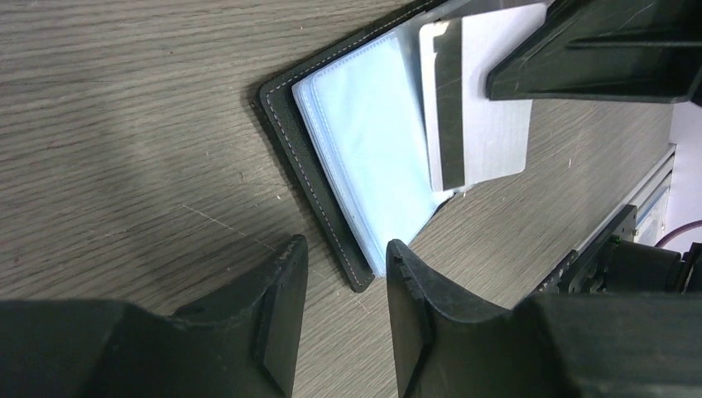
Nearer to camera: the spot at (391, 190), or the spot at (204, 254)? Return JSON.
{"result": "spot at (204, 254)"}
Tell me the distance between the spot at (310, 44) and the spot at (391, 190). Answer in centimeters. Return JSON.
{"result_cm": 7.1}
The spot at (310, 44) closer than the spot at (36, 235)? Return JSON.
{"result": false}
